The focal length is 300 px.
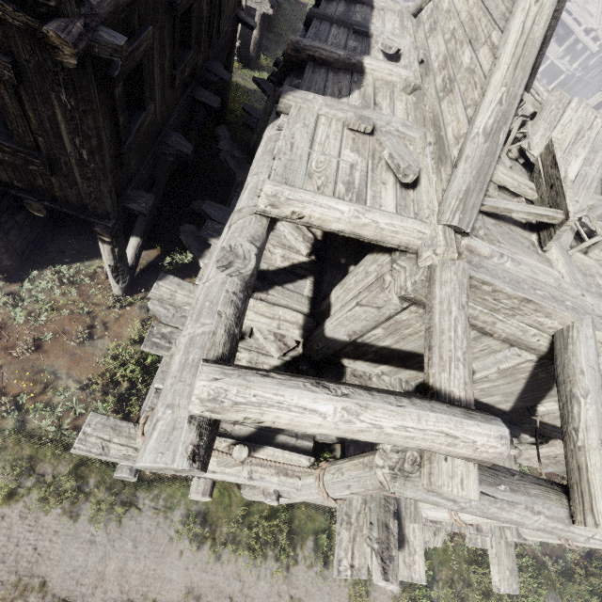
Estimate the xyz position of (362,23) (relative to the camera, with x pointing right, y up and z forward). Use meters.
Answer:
(1.43, 6.42, 6.97)

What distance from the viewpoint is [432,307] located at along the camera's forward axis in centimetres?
335

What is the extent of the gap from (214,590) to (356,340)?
5274 millimetres

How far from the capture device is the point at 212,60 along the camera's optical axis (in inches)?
313

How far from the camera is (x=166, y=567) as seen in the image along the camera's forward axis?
17.6ft

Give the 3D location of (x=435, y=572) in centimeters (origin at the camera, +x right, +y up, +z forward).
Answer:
(324, -656, 728)

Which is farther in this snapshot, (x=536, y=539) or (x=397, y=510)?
(x=536, y=539)

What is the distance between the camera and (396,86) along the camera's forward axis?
5773 mm

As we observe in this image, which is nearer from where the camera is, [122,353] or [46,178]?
[46,178]

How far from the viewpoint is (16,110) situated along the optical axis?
11.6 feet

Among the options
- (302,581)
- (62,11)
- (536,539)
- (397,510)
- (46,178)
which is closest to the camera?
(62,11)

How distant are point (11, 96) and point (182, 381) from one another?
3.85 metres

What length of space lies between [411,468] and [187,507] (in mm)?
4998

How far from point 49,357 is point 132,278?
7.51 ft

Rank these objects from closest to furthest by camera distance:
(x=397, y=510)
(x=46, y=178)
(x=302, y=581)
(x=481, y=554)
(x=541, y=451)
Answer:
(x=46, y=178)
(x=397, y=510)
(x=302, y=581)
(x=481, y=554)
(x=541, y=451)

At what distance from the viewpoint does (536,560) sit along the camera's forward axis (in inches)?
344

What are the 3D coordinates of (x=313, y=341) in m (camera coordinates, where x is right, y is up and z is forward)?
(0.23, -0.73, 5.34)

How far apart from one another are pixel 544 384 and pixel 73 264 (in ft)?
33.5

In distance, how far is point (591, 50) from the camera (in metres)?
30.8

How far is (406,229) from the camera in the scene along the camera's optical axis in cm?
364

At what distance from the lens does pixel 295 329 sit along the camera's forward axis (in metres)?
5.68

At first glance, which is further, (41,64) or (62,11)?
(41,64)

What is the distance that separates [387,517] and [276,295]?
13.5 ft
